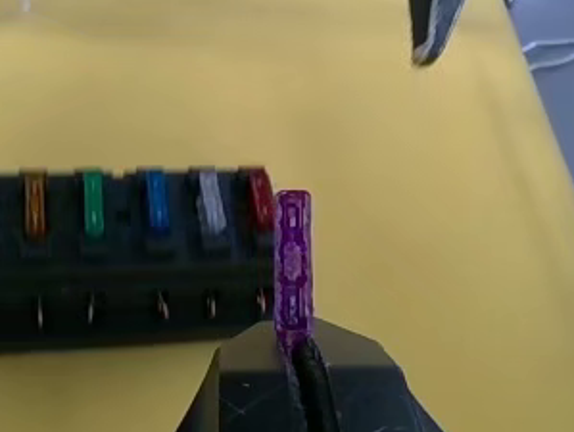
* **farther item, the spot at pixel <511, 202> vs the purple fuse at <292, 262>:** spot at pixel <511, 202>
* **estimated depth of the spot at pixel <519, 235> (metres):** 0.27
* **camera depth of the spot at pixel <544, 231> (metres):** 0.28
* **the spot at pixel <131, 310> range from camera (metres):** 0.20
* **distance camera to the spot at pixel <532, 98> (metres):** 0.33
